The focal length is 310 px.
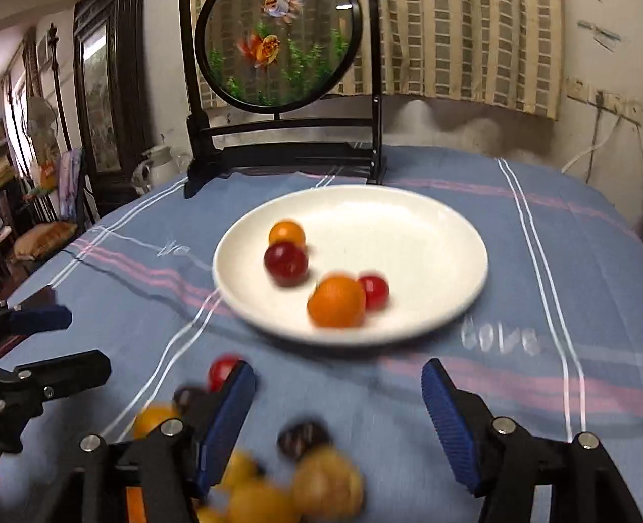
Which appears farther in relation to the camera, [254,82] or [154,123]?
[154,123]

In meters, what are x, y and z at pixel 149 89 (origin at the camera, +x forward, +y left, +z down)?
(1.299, 0.934, -0.936)

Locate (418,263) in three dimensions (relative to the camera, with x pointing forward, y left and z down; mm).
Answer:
(288, -93, 1)

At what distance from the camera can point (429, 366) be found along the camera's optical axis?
10.7 cm

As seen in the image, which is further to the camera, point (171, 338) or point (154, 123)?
point (154, 123)

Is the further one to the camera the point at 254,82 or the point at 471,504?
the point at 254,82

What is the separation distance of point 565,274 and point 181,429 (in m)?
0.34

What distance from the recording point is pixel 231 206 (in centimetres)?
45.1

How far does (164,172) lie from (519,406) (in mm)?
1158

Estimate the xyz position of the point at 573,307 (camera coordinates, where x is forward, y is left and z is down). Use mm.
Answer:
(210, -227, 37)

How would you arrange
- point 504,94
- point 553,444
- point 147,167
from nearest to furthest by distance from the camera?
point 553,444, point 504,94, point 147,167

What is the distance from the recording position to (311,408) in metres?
0.18

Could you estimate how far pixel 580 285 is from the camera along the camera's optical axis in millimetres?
229

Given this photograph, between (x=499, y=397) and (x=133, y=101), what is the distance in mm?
1756

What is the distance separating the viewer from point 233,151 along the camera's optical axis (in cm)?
55.1

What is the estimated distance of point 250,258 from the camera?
1.031 ft

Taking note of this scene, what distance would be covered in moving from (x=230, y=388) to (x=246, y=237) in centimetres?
25.1

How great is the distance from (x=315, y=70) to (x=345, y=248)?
307 mm

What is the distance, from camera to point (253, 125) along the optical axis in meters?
0.50

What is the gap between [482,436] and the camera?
0.07 metres

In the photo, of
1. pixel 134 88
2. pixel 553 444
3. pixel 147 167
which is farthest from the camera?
pixel 134 88

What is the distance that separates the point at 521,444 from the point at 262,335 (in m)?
0.21

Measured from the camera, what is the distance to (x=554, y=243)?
288 mm
